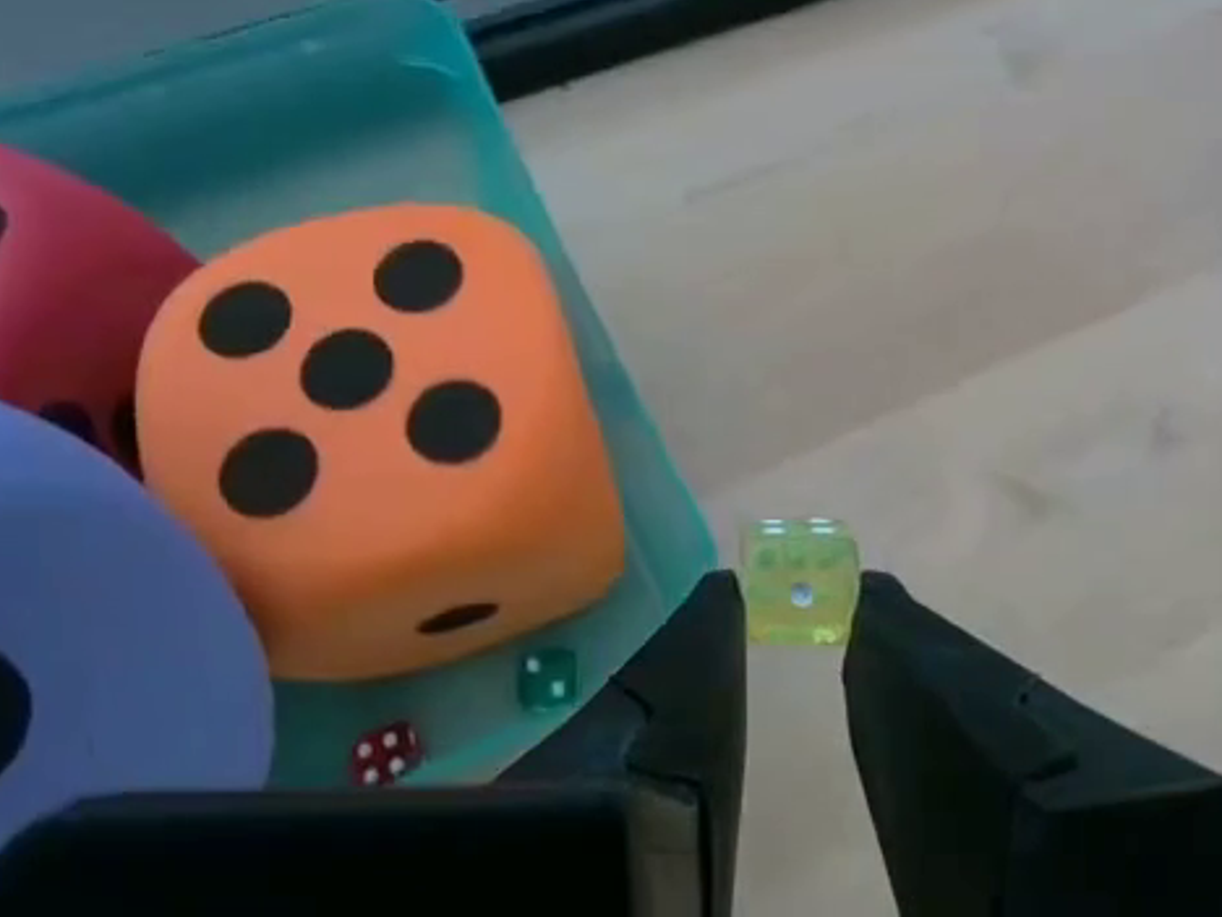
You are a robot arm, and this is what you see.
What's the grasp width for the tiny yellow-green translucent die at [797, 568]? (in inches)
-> 0.6 in.
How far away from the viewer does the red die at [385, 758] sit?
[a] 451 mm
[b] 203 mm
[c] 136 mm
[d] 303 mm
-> [b]
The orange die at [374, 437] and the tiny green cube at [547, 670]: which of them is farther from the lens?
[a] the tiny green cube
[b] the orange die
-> [a]
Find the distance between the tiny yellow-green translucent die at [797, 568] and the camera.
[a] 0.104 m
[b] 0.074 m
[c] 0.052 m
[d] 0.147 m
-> [a]
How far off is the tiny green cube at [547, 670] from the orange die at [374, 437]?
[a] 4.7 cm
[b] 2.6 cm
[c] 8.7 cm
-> [c]
